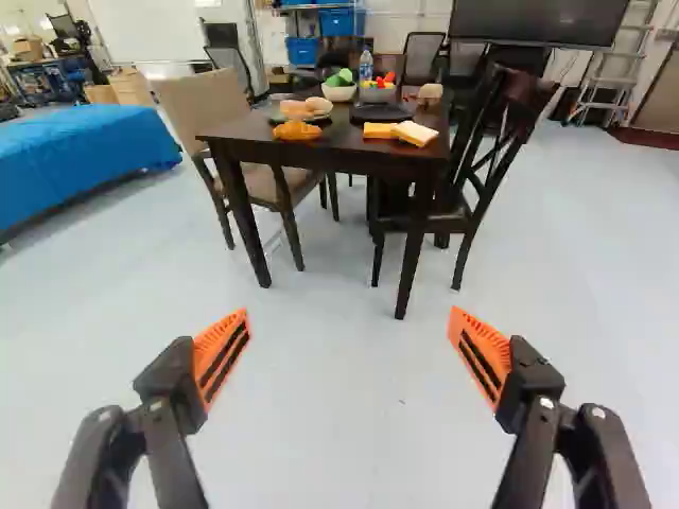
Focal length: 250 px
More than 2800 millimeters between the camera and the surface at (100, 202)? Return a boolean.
false
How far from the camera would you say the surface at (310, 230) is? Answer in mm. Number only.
1598
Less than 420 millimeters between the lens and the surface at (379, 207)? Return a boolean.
false
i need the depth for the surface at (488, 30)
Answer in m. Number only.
2.722
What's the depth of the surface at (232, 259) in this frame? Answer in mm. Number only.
1420
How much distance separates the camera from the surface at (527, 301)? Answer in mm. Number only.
1164
